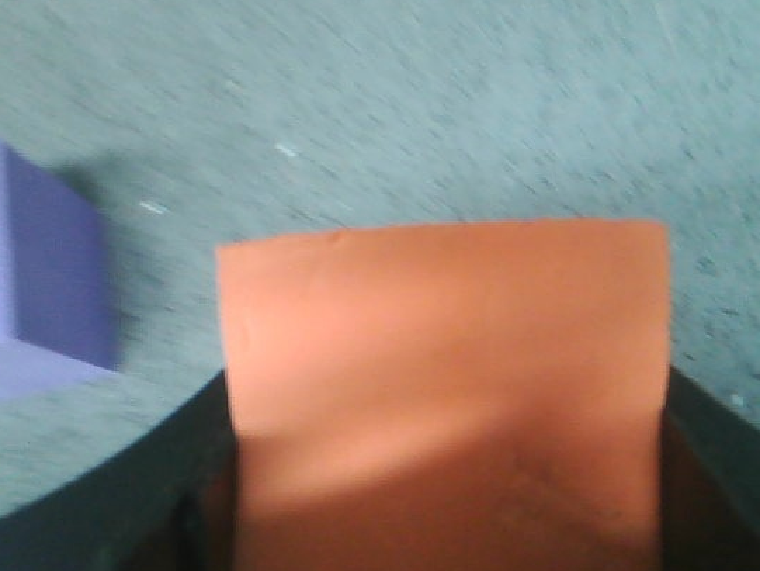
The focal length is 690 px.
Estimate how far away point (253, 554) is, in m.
0.084
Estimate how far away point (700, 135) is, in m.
0.258
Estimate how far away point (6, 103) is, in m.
0.271
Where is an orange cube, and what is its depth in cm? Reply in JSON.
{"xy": [446, 398], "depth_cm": 8.3}
